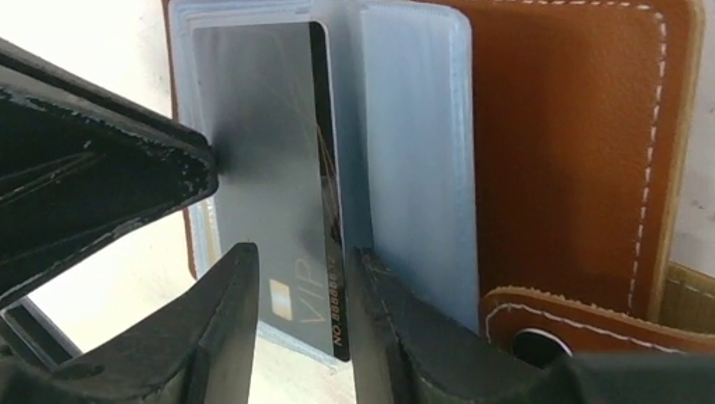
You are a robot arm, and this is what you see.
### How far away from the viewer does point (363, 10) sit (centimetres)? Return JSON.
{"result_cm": 13}

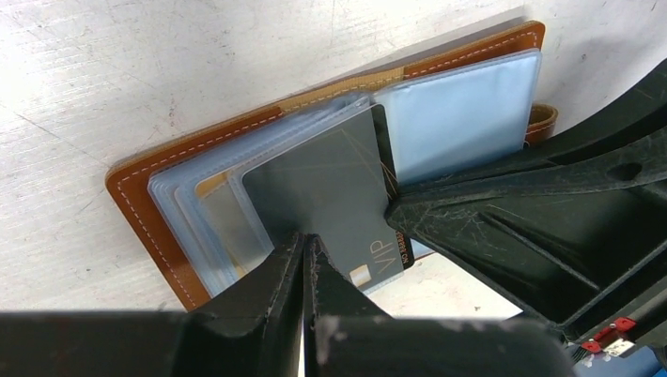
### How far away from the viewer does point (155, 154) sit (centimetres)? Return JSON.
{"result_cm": 12}

